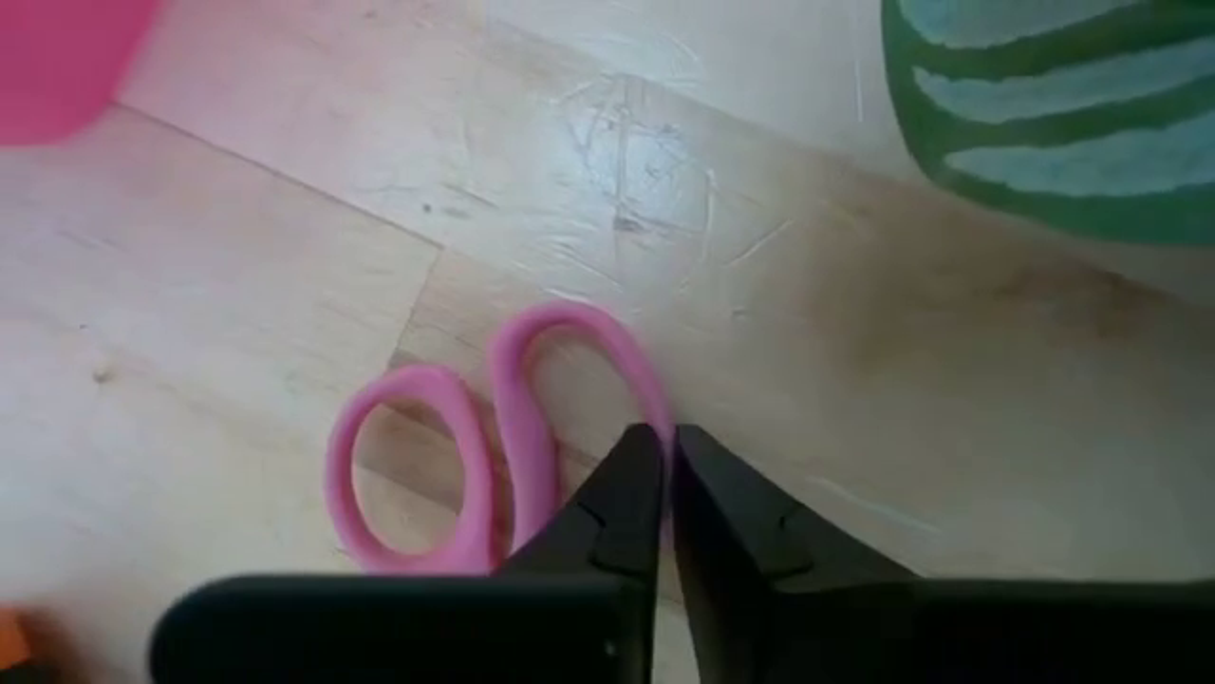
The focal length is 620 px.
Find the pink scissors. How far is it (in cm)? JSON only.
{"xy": [428, 382], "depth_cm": 10.9}
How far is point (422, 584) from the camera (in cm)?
3.6
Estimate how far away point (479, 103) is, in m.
0.114
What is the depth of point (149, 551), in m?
0.114
